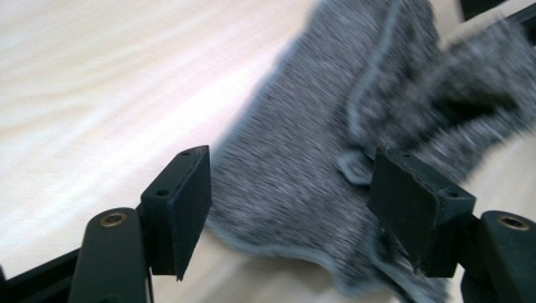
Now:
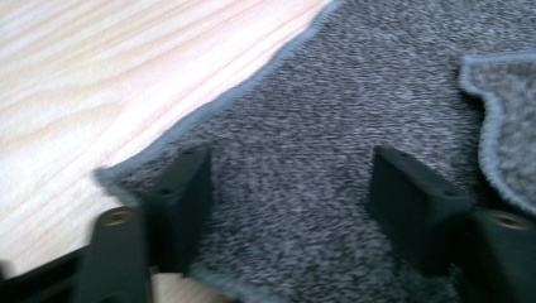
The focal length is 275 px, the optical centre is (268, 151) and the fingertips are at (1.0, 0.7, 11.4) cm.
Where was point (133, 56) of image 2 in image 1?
[98, 72]
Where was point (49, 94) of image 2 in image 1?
[27, 98]
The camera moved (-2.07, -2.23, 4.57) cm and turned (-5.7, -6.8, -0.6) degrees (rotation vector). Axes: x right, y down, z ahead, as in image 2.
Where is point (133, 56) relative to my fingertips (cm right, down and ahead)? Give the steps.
Same point in image 1: (98, 72)
Lens distortion: small
Corrected for the turn = (98, 72) rotated by (5.7, 6.8, 0.6) degrees = (136, 46)
Parallax in y = 46 - 56 = -10 px
Pixels from centre = 46 - 151 = -105 px
Depth = (focal length × move down - pixels from centre × move ahead) / parallax = (275 × (-2.23) - (-105) × 4.57) / (-10) = (-613.25 - (-479.85)) / (-10) = -133.4 / (-10) = 13.3 cm
Right of the camera = (x - centre x) × depth / focal length = (133 - 268) × 13.3 / 275 = -6.5 cm
Down from the camera = (y - centre y) × depth / focal length = (56 - 151) × 13.3 / 275 = -4.6 cm
Offset = (right, down, depth) - fingertips = (-6.5, -4.6, 13.3) - (1.0, 0.7, 11.4) = (-7.5, -5.3, 1.9) cm
Between the fingers? no
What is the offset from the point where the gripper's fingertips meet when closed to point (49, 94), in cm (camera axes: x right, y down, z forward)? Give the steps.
Same point in image 1: (27, 98)
Lens distortion: small
Corrected for the turn = (27, 98) rotated by (5.7, 6.8, 0.6) degrees = (75, 73)
Parallax in x = 75 - 49 = 26 px
Pixels from centre = 75 - 268 = -193 px
Depth = (focal length × move right - pixels from centre × move ahead) / parallax = (275 × (-2.07) - (-193) × 4.57) / 26 = (-569.25 - (-882.01)) / 26 = 312.76 / 26 = 12.0 cm
Right of the camera = (x - centre x) × depth / focal length = (49 - 268) × 12.0 / 275 = -9.6 cm
Down from the camera = (y - centre y) × depth / focal length = (94 - 151) × 12.0 / 275 = -2.5 cm
Offset = (right, down, depth) - fingertips = (-9.6, -2.5, 12.0) - (1.0, 0.7, 11.4) = (-10.6, -3.2, 0.6) cm
Between the fingers? no
